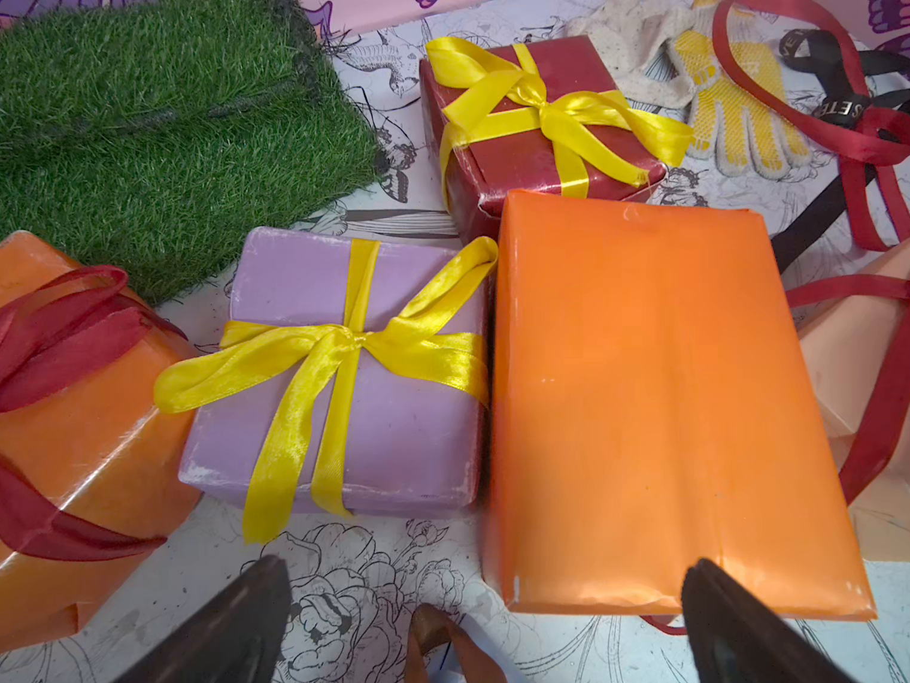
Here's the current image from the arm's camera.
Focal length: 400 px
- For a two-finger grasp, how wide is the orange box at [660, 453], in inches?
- 5.5in
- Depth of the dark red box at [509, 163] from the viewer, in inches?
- 10.1in
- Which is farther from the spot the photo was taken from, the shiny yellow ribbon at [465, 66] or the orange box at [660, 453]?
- the shiny yellow ribbon
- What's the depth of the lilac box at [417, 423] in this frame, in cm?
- 19.0cm
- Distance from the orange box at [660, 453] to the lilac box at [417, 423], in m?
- 0.107m
